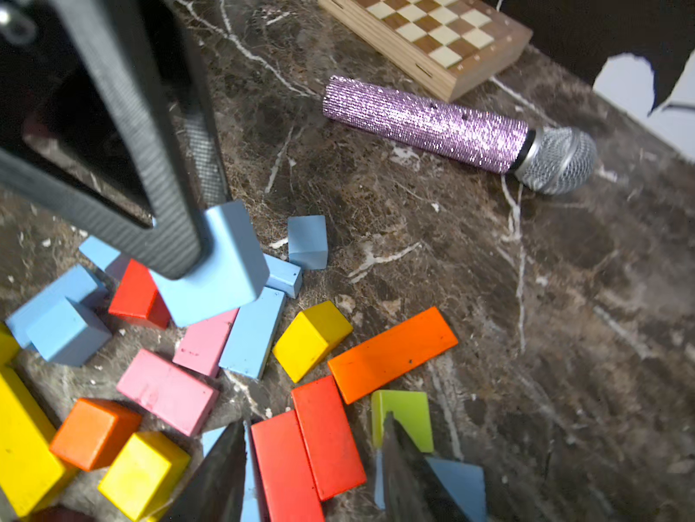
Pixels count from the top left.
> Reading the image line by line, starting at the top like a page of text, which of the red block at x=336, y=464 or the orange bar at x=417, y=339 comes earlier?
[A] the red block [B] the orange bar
[B]
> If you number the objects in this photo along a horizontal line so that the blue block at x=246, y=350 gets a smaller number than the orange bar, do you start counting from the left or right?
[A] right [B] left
[B]
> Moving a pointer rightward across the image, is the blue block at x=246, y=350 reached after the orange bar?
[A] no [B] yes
[A]
